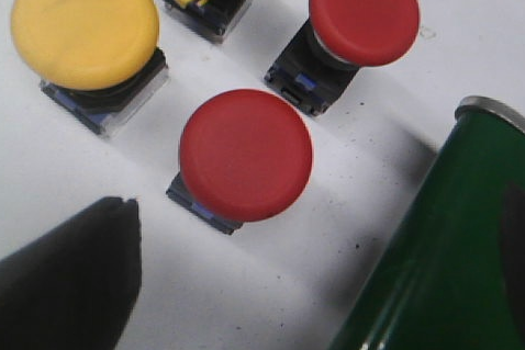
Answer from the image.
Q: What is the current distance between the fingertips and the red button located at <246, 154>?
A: 0.047 m
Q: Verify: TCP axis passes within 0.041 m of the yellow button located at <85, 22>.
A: no
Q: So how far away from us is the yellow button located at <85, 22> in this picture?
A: 0.150 m
